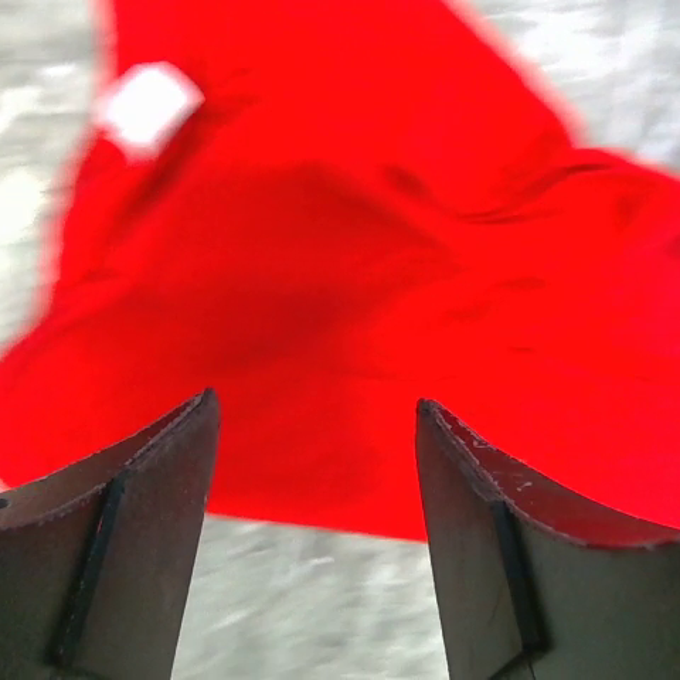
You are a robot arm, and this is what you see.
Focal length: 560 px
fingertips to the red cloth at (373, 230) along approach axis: 0.104 meters
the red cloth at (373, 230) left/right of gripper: right
